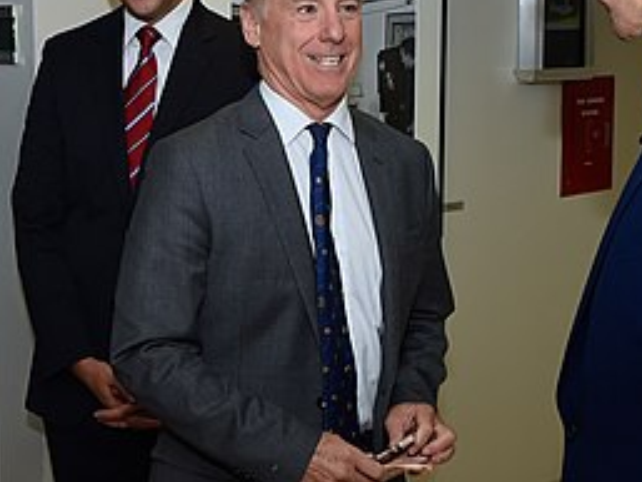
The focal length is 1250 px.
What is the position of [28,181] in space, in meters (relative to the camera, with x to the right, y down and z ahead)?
(-0.60, -0.12, 2.51)

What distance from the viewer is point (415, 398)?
6.82 feet

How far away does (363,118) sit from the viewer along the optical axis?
2129 mm

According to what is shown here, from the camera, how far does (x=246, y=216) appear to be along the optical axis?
1.89 metres

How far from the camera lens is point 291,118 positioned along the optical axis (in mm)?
1961

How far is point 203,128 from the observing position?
77.0 inches

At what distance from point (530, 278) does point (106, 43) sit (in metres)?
1.86

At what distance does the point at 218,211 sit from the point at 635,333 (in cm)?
78

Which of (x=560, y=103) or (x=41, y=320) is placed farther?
(x=560, y=103)

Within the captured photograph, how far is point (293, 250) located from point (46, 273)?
805 millimetres

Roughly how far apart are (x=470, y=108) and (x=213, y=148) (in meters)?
1.84

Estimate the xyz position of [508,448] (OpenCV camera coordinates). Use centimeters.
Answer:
(58, 64, 397)

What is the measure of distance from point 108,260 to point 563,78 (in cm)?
183

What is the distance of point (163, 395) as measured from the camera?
1855 millimetres

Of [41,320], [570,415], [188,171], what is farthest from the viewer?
[41,320]

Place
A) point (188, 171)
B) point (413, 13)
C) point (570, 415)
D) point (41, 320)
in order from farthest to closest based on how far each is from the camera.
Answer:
point (413, 13), point (41, 320), point (188, 171), point (570, 415)

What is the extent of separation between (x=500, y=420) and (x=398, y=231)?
1.99 metres

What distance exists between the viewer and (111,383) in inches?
95.5

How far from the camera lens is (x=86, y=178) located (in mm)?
2486

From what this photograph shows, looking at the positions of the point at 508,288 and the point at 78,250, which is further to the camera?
the point at 508,288

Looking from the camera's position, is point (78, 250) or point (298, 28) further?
point (78, 250)

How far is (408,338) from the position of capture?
217cm

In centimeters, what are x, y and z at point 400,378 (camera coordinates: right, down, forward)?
(13, 23, 210)
